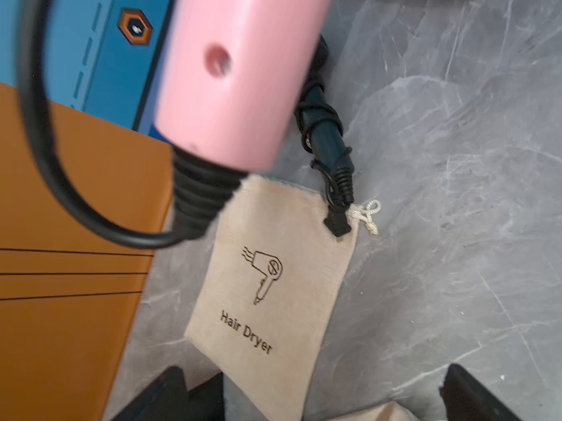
### How far away does pixel <452, 170> sit from the point where this was shot, in inches? No need to be exact. Leave out the unit.
9

### Camera distance of pixel <495, 386>, in inches? No need to be exact. Leave out the unit.
7

### Which is the far one, pixel <560, 332> or pixel <320, 91>?
pixel <320, 91>

### What's the depth of pixel <10, 152> in this frame, in inches? No need to be exact. Leave out the unit.
16

### quick q: pixel <299, 180> farther from cam than pixel <542, 242>?
Yes

### Calculate the distance from pixel <542, 242> to pixel <299, 180>. (in inches) No need to be exact. Leave out the unit.
9

